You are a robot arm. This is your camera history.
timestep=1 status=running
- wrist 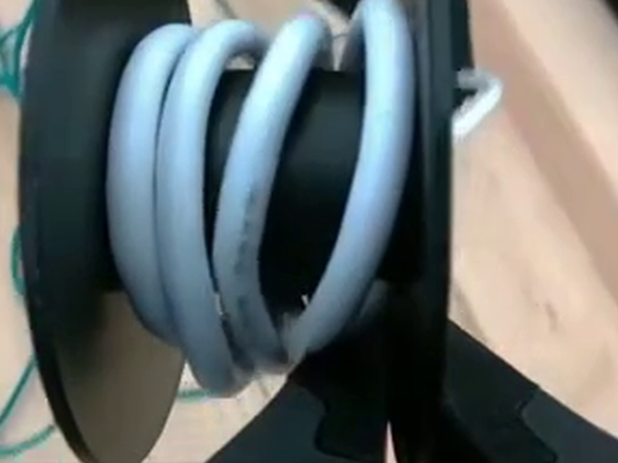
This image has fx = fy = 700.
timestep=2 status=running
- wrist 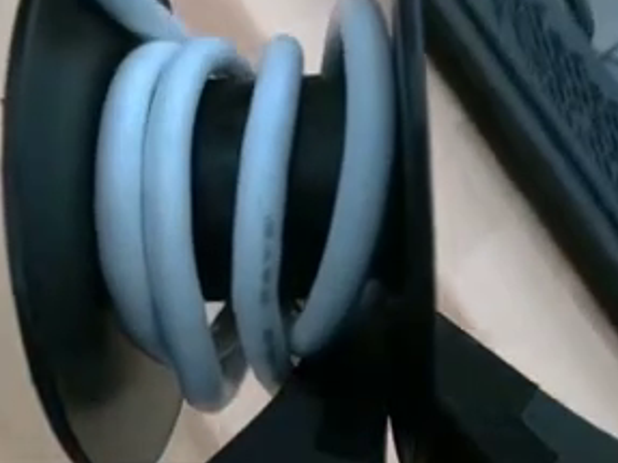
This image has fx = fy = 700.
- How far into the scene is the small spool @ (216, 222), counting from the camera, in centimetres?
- 8.3 cm
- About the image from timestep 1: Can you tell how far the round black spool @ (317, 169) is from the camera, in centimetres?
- 8.4 cm
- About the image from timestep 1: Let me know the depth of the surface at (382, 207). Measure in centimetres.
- 7.6 cm
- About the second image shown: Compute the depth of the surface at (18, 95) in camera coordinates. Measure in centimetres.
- 7.4 cm
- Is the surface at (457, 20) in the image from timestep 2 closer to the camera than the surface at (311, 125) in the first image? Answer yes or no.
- no
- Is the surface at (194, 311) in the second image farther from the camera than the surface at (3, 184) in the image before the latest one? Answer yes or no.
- no
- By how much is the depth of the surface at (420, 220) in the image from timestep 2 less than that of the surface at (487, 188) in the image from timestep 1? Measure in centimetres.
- 22.2 cm
